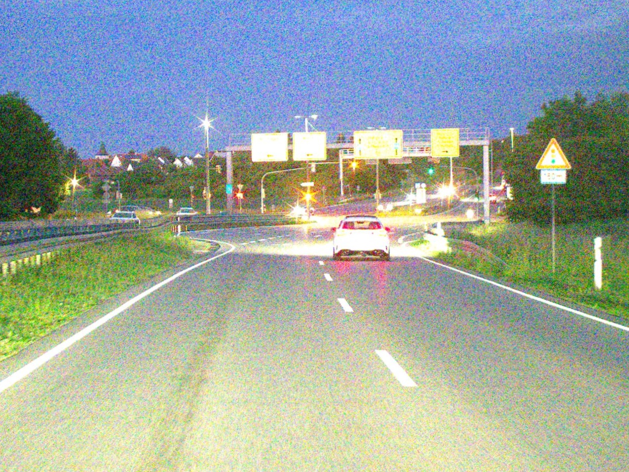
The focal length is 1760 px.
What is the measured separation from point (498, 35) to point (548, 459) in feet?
104

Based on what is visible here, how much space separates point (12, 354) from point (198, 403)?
4.82 meters

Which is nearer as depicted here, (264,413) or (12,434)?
(12,434)

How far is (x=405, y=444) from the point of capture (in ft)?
38.3

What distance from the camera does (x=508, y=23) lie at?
4196 cm

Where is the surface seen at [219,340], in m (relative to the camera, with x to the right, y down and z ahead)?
(-1.11, 1.22, 20.58)

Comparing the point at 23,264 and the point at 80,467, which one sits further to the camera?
the point at 23,264

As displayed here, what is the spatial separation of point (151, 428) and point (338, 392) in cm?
292

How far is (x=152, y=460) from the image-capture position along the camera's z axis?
35.3 feet

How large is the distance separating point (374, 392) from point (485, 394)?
3.14 ft

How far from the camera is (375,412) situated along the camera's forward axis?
13.5 meters

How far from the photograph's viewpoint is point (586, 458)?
1113cm

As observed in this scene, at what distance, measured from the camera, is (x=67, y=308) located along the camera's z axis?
83.2 ft

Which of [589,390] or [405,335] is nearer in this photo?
[589,390]

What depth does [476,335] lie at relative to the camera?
72.6 feet

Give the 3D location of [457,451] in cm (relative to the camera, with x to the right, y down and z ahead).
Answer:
(93, 139, 1142)

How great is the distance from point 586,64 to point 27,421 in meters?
31.1

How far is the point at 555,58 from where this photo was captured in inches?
1656

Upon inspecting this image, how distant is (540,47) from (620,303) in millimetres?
13836

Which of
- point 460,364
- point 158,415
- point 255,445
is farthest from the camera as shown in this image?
point 460,364

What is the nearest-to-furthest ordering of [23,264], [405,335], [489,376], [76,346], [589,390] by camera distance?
[589,390] < [489,376] < [76,346] < [405,335] < [23,264]

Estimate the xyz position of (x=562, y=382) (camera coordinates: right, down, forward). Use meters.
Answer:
(2.26, 1.33, 16.03)

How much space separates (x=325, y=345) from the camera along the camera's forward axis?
20.1 m
